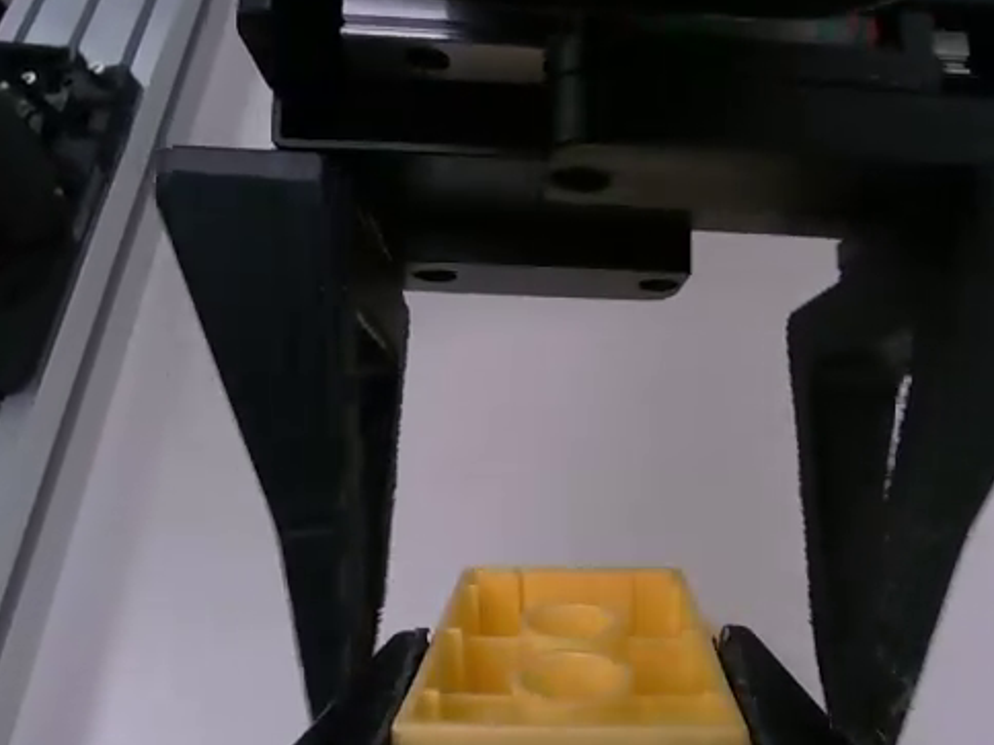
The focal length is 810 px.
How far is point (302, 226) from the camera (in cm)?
9.0
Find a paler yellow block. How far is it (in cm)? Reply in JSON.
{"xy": [569, 715], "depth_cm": 7.8}
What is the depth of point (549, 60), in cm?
9.6
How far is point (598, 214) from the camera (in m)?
0.14
